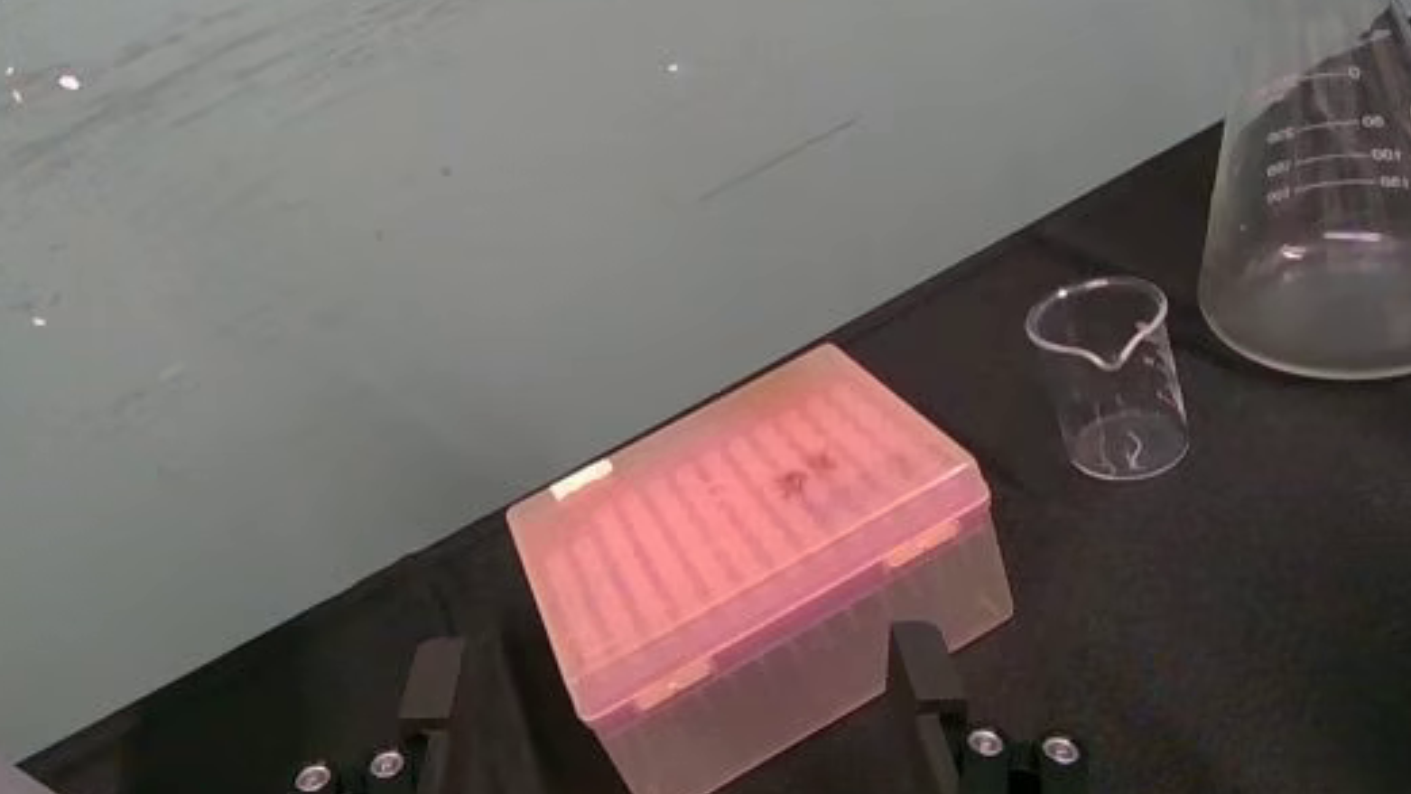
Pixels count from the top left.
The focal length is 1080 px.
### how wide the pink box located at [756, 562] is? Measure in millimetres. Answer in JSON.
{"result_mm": 115}

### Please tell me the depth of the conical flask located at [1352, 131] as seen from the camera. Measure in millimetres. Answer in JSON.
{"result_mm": 295}

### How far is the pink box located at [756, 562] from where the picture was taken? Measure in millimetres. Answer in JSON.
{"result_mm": 273}

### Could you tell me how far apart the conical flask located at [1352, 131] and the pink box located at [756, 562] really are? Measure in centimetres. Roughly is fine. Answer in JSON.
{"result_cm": 20}

